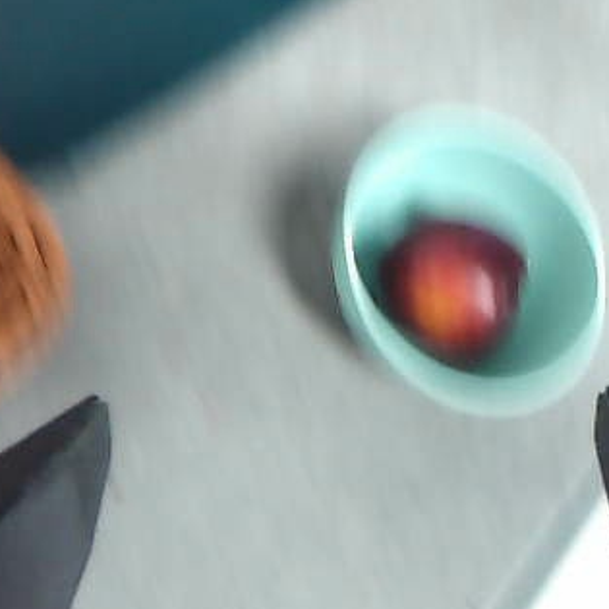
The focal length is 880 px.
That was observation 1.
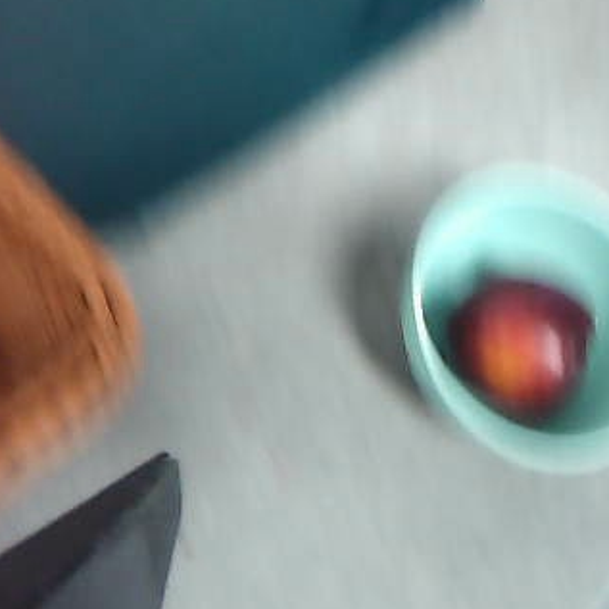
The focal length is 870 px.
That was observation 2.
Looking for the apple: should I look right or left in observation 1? right
